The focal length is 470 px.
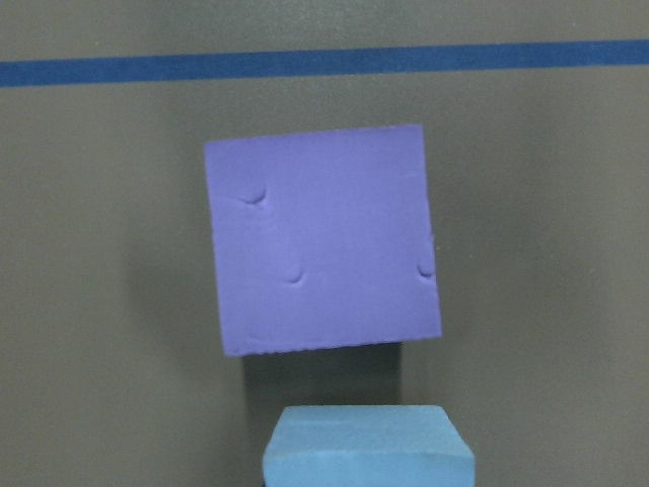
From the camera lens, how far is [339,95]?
0.190m

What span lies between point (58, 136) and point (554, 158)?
20.3 cm

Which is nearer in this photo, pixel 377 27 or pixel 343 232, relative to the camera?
pixel 343 232

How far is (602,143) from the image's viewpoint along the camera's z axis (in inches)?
7.56

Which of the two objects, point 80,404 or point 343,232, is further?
point 80,404

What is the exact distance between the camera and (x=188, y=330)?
0.633ft

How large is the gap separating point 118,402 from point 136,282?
0.051m

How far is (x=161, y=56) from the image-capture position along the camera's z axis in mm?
189

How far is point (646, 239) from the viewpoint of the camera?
0.194 meters

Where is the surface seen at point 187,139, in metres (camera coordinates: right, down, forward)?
(-0.056, -0.042, 0.190)

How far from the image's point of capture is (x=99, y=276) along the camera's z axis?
0.192 meters

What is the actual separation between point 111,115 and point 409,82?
0.399 feet

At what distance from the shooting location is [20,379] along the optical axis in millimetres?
193

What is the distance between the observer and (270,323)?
0.429 ft

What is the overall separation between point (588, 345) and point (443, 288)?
6.6 cm

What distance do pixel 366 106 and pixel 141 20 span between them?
0.097 m

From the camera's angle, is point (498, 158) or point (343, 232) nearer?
point (343, 232)

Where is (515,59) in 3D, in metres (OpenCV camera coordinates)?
(0.078, -0.074, 0.190)

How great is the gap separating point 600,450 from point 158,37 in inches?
9.89

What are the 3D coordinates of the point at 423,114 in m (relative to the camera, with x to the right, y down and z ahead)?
(0.040, -0.052, 0.191)

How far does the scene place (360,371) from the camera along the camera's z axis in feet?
0.639
